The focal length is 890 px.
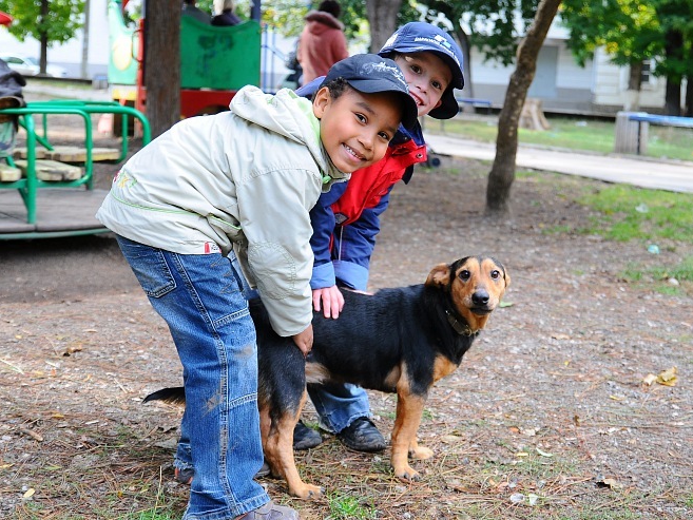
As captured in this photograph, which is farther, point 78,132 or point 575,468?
point 78,132

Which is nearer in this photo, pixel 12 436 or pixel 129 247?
pixel 129 247

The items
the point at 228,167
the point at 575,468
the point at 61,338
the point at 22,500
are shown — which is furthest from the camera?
the point at 61,338

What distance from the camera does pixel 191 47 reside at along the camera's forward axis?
42.1 ft

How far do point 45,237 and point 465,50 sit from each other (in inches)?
898

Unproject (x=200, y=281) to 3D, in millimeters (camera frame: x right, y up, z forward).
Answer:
(-447, -65, 2747)

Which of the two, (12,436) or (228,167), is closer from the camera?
(228,167)

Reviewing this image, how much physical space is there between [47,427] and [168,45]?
7.14 m

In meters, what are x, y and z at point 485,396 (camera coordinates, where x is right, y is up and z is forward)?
(0.74, -0.72, 4.72)

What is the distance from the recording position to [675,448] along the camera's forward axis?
4074 mm

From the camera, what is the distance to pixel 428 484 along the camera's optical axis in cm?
361

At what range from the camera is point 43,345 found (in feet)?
16.4

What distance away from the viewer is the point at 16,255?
23.7 feet

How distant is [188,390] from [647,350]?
12.0ft

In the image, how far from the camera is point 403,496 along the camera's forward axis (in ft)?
11.4

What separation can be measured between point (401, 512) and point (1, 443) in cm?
161

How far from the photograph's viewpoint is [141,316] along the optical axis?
583cm

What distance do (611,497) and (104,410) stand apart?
87.6 inches

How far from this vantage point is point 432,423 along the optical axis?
169 inches

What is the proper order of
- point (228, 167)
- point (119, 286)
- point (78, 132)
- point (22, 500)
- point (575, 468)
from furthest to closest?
point (78, 132) → point (119, 286) → point (575, 468) → point (22, 500) → point (228, 167)

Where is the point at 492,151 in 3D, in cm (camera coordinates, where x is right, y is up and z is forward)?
(292, 218, 1791)

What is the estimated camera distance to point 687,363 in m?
5.40

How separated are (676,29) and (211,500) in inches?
1145
